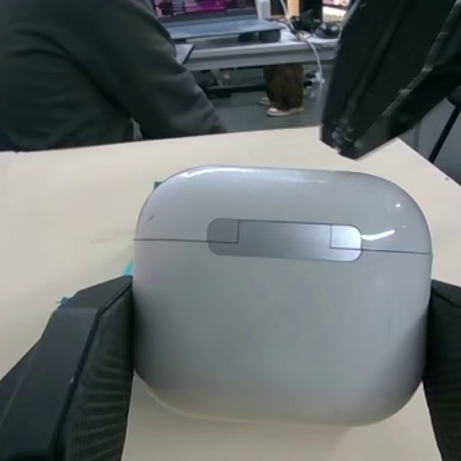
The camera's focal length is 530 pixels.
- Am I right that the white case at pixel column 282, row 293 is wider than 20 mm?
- Yes
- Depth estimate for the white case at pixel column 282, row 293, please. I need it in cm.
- Around 8.6 cm
